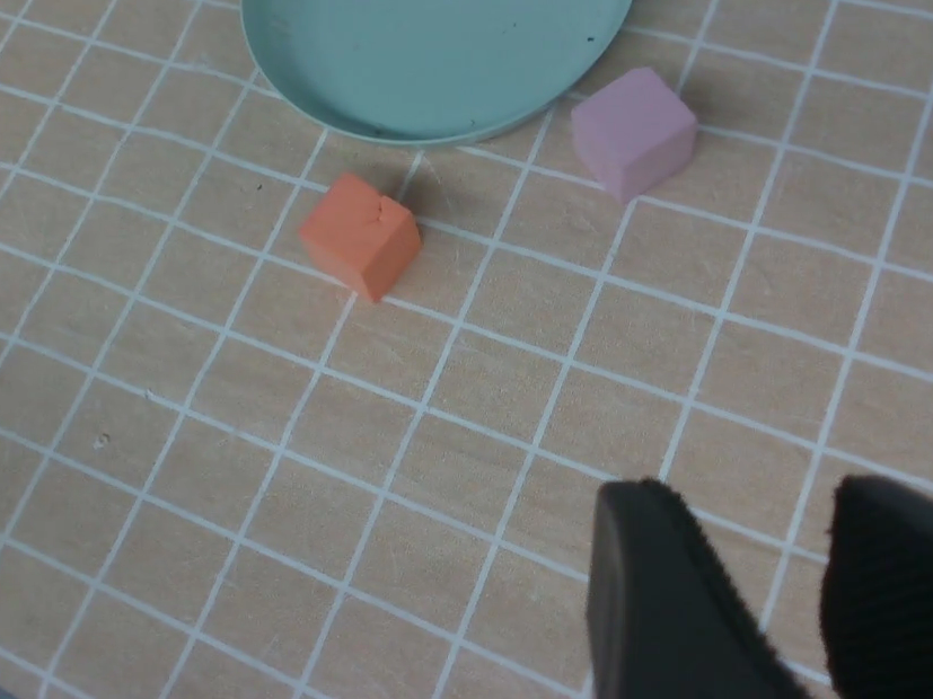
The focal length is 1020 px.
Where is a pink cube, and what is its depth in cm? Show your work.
Position in the image: (635, 125)
Endpoints: (586, 165), (682, 102)
Apparent size = sqrt((682 - 586)**2 + (165 - 102)**2) = 115 px
Real size ~ 4.5 cm
Depth = focal length * real size / apparent size = 1020 * 4.5 / 115 = 39.9 cm
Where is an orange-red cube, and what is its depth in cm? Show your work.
Position in the image: (359, 229)
Endpoints: (316, 207), (405, 267)
Apparent size = sqrt((405 - 316)**2 + (267 - 207)**2) = 107 px
Real size ~ 4.7 cm
Depth = focal length * real size / apparent size = 1020 * 4.7 / 107 = 44.8 cm
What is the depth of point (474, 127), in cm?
46.7
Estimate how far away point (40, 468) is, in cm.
46.0
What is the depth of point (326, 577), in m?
0.411
